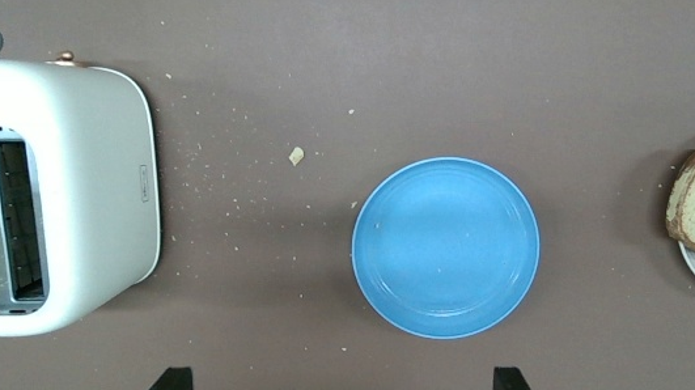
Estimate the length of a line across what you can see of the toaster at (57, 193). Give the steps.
Physical size ≈ 21.8 cm
Opposite edges: (57, 62), (57, 327)
Size in the image = 327 - 62 = 265 px
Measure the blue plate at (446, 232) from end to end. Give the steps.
Physical size ≈ 19.7 cm
Opposite edges: (352, 248), (538, 248)
Size in the image = 538 - 352 = 186 px
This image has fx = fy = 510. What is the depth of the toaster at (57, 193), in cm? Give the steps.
Depth = focal length × physical size / size in the image = 510 × 21.8 / 265 = 42.0 cm
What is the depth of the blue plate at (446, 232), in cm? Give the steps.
Depth = focal length × physical size / size in the image = 510 × 19.7 / 186 = 54.0 cm
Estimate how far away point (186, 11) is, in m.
0.523
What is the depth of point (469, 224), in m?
0.550
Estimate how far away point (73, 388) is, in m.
0.587
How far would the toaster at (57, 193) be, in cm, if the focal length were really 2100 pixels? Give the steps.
Depth = focal length × physical size / size in the image = 2100 × 21.8 / 265 = 172.8 cm
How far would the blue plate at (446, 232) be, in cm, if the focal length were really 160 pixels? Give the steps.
Depth = focal length × physical size / size in the image = 160 × 19.7 / 186 = 16.9 cm
